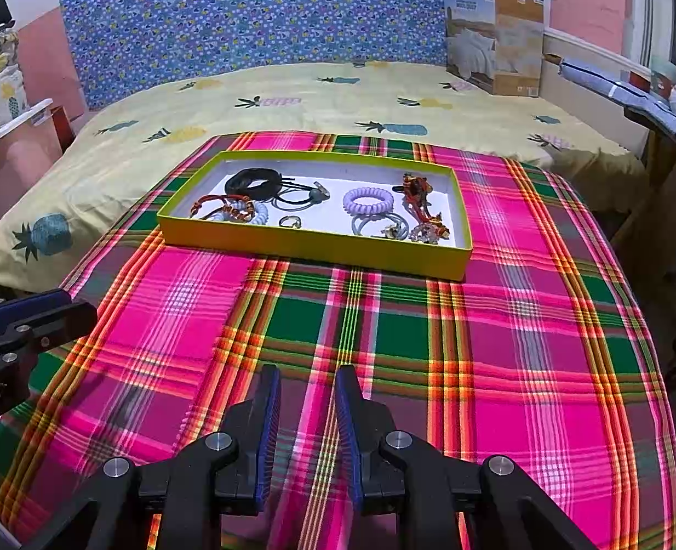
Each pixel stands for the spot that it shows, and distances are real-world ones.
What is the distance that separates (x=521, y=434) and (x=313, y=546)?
14.0cm

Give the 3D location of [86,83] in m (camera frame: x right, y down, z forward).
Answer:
(-1.088, -0.887, 1.008)

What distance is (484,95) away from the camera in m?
1.140

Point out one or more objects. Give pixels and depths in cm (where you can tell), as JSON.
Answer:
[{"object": "blue patterned headboard", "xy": [264, 5], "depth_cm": 105.6}, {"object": "yellow-green tray", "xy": [307, 247], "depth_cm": 27.1}, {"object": "lilac spiral hair tie", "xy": [366, 198]}, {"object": "small ring", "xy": [289, 221]}]

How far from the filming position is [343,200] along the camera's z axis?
0.341 m

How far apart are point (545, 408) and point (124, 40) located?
5.546 feet

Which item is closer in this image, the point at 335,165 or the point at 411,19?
the point at 335,165

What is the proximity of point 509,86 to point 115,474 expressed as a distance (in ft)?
5.291

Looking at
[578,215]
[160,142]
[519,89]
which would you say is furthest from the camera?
[519,89]

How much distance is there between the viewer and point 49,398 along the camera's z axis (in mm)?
169

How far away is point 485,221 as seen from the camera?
333 mm

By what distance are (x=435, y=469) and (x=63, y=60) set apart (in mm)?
1750

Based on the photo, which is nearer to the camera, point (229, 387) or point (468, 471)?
point (468, 471)

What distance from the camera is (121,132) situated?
805 mm

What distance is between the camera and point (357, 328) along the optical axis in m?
0.233

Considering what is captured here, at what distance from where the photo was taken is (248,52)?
1.189 meters

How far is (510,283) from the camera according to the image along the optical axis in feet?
0.881

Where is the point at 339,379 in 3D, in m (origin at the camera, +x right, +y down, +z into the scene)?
(0.001, 0.036, 0.113)
